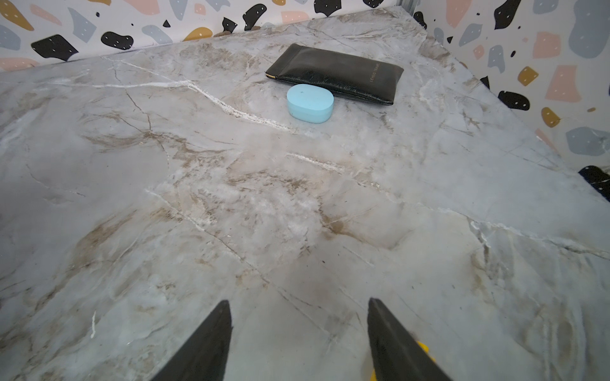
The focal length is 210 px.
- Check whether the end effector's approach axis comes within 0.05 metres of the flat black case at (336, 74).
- no
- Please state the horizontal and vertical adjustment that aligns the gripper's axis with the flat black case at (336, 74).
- Move 1.8 inches right and 3.5 inches up.
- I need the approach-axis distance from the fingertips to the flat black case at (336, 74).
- Around 9.8 inches forward.
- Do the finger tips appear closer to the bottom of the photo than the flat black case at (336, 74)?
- Yes.
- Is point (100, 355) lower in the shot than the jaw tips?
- Yes.
